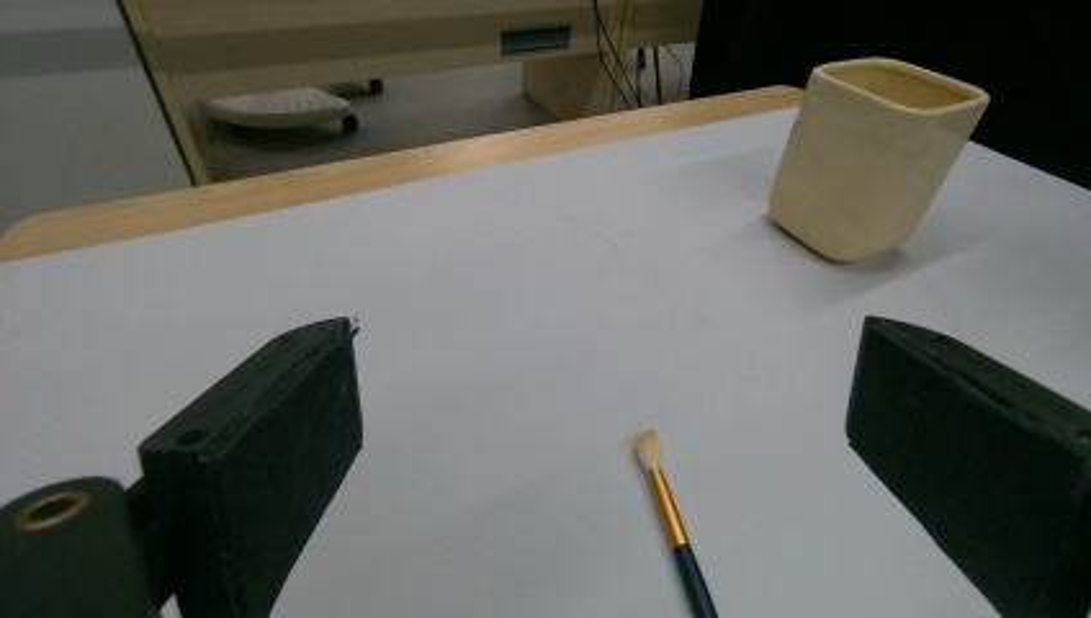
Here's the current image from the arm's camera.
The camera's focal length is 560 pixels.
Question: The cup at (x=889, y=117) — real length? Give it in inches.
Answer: 5.4

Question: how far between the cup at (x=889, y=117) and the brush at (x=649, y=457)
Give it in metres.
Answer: 0.235

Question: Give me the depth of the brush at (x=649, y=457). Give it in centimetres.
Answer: 25.2

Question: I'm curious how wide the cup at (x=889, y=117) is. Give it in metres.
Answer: 0.098

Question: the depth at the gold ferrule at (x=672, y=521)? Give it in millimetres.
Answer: 227

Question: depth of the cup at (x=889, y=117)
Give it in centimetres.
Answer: 31.1

